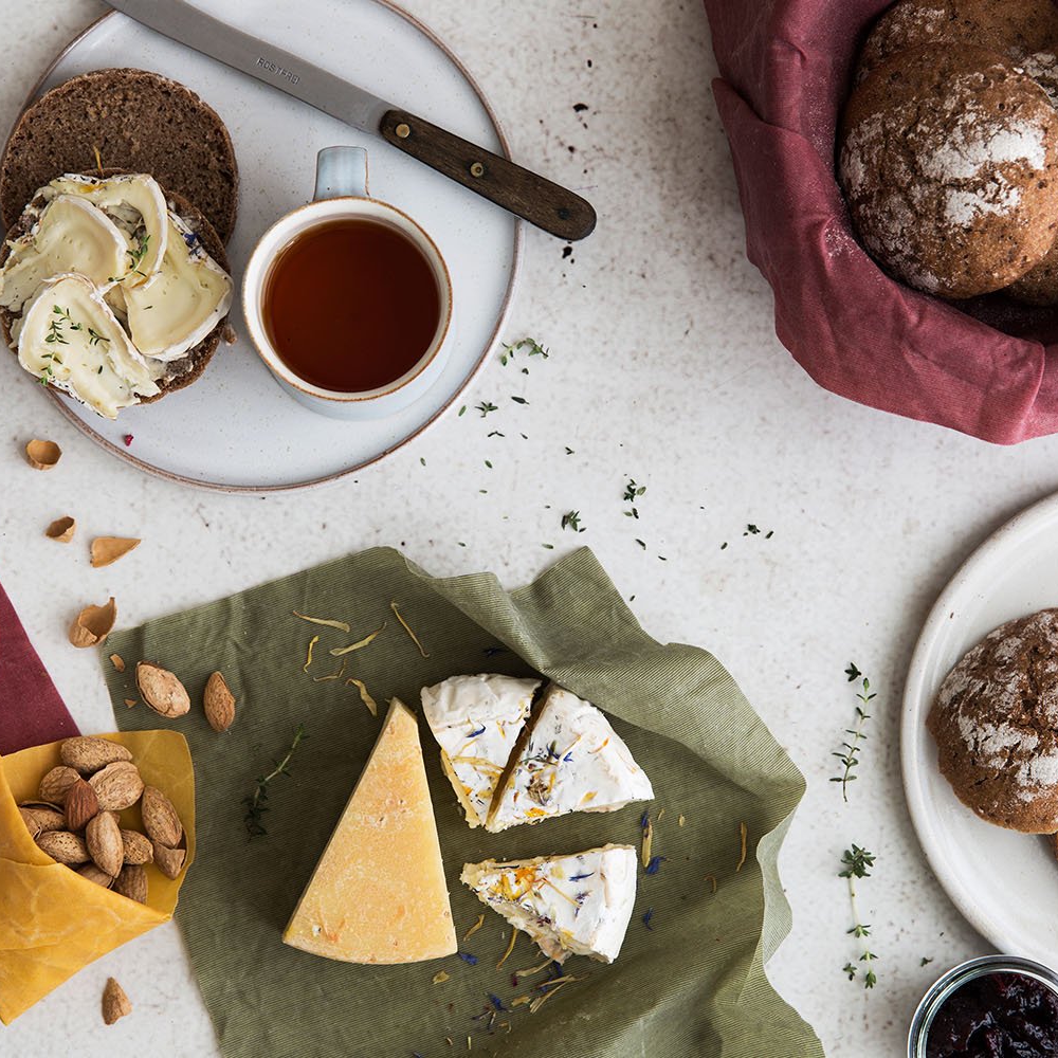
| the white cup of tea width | 8.1 centimeters |
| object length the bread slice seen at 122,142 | 8.9 centimeters |
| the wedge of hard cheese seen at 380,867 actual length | 10.6 centimeters |
